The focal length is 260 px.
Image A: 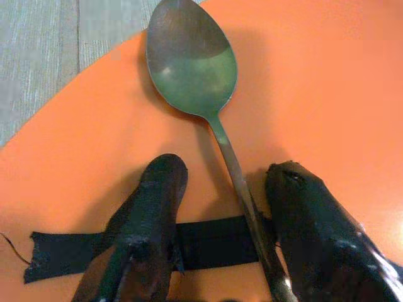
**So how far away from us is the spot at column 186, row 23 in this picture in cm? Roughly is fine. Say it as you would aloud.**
eleven centimetres

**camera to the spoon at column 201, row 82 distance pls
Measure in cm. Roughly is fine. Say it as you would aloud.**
eleven centimetres

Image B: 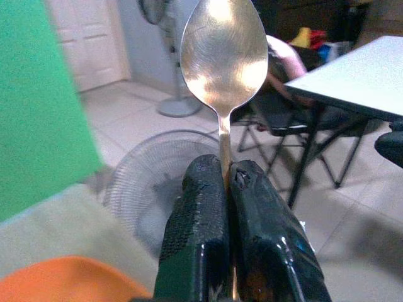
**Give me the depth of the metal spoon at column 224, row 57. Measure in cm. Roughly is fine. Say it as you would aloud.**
eleven centimetres

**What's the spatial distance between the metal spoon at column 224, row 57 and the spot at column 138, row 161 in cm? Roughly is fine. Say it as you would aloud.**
sixty-three centimetres

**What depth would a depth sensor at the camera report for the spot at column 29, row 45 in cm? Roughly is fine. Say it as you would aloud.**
twenty-four centimetres

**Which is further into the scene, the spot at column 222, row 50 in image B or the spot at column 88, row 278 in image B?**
the spot at column 88, row 278 in image B

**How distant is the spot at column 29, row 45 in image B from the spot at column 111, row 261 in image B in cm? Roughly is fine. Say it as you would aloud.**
twenty-two centimetres

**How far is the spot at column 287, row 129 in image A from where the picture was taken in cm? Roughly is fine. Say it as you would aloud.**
eleven centimetres

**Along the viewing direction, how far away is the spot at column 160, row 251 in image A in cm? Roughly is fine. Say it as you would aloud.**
six centimetres

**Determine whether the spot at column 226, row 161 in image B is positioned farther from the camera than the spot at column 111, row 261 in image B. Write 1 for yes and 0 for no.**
0

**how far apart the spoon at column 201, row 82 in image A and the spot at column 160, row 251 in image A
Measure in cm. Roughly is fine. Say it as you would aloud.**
seven centimetres

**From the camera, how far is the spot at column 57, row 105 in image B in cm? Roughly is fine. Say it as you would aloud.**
twenty-eight centimetres

